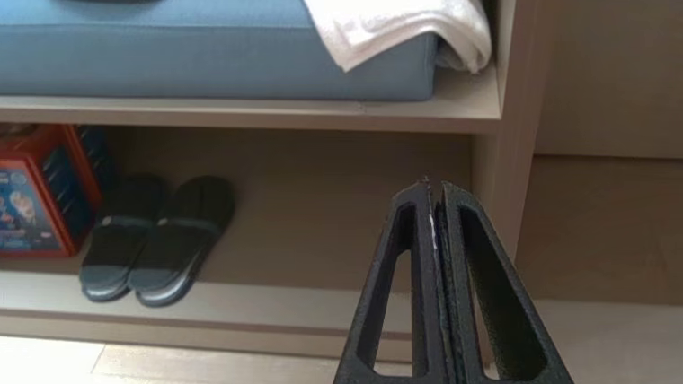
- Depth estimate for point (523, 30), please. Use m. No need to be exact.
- 0.52 m
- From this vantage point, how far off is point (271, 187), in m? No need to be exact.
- 1.09 m
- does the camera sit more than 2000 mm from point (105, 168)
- no
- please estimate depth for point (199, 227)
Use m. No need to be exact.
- 0.97 m
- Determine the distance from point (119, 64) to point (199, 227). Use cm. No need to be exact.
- 39 cm
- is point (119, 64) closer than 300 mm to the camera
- no
